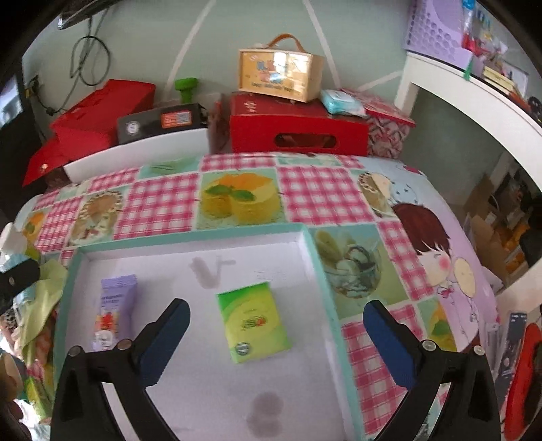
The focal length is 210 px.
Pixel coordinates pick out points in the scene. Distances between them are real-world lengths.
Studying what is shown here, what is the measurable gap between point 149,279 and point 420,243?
35.7 centimetres

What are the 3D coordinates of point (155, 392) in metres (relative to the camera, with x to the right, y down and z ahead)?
(-0.108, 0.139, 0.127)

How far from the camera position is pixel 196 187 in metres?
0.286

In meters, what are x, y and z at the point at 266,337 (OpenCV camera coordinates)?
(-0.007, 0.077, 0.151)

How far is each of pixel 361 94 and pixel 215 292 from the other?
69.8 cm

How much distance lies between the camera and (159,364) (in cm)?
6.5

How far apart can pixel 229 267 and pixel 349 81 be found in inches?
27.67

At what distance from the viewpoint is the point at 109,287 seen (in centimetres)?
16.2

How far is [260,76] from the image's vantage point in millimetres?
414

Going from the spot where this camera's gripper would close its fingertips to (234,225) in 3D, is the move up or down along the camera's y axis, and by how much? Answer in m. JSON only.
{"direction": "up", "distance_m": 0.053}

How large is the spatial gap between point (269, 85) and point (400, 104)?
0.448m

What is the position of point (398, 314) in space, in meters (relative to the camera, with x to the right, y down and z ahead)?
(0.137, 0.083, 0.191)

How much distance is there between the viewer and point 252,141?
405 mm

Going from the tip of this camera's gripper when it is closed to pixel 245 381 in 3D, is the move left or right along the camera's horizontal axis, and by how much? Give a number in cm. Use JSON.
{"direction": "left", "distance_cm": 2.6}

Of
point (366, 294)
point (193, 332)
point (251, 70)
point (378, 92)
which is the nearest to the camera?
point (193, 332)

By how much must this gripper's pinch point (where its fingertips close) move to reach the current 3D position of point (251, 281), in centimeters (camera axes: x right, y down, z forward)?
(-2.5, 0.6, 7.7)

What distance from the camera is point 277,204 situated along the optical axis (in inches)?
10.80

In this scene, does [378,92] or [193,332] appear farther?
[378,92]

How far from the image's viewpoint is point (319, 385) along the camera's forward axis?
147 mm

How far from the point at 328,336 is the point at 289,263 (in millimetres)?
86

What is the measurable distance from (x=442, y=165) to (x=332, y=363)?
1.193 m

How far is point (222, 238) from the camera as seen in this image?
21.5cm

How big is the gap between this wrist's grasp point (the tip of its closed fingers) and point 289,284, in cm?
7.9

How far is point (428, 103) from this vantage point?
562 millimetres

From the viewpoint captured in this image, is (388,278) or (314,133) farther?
(314,133)

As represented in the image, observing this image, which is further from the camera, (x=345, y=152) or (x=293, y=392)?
(x=345, y=152)

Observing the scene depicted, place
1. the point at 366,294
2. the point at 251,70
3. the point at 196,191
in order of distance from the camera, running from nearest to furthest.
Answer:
the point at 366,294
the point at 196,191
the point at 251,70
